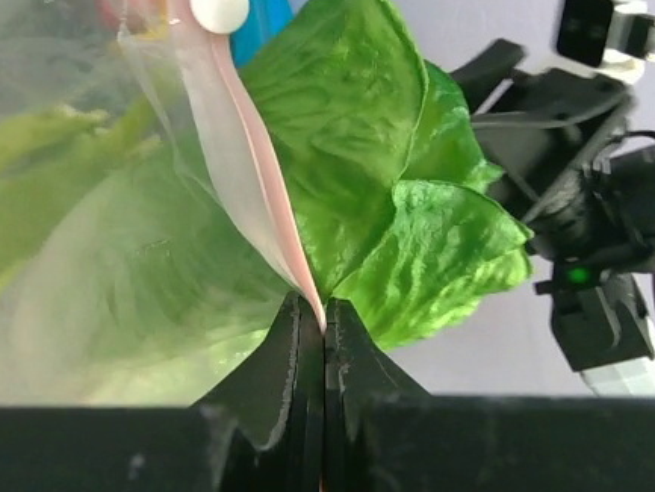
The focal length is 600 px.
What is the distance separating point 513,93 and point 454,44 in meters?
0.467

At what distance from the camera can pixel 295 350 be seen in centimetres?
10.1

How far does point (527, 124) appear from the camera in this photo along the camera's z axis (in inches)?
11.57

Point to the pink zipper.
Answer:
[236,150]

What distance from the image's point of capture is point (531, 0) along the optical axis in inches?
28.49

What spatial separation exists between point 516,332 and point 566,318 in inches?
18.79

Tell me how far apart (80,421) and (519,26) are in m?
0.803

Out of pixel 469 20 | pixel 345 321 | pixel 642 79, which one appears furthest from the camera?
pixel 469 20

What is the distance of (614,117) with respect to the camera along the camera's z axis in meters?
0.306

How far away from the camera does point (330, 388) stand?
86 millimetres

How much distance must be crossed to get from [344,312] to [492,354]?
81.4cm

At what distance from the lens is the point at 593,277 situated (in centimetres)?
39.0

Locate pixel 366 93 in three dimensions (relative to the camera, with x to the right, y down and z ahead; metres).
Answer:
(0.011, -0.043, 0.165)

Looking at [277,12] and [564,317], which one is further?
[277,12]

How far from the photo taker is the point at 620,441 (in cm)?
3.2

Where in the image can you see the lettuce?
(362, 133)

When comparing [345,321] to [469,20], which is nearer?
[345,321]

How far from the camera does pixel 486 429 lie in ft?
0.108

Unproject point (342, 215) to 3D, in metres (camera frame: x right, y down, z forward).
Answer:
(0.004, -0.008, 0.161)
